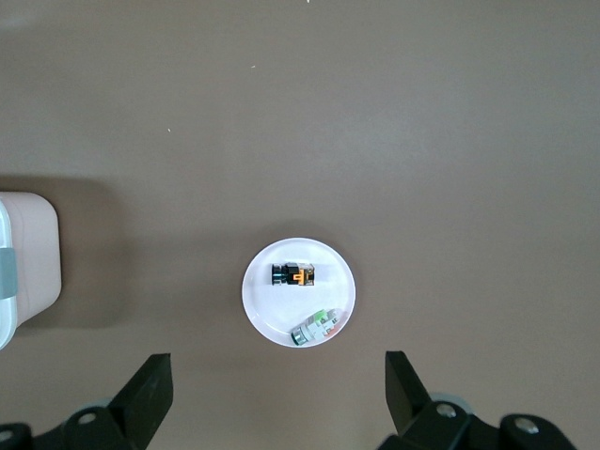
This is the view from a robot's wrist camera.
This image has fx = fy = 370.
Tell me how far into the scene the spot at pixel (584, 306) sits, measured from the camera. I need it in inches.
Around 23.5 inches.
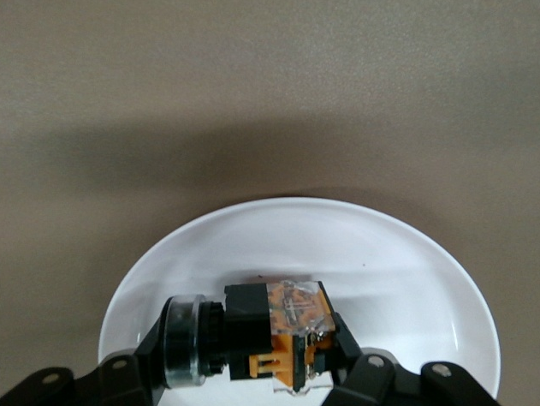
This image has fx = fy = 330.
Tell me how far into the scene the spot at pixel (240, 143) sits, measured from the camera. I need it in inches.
Around 5.6 inches.
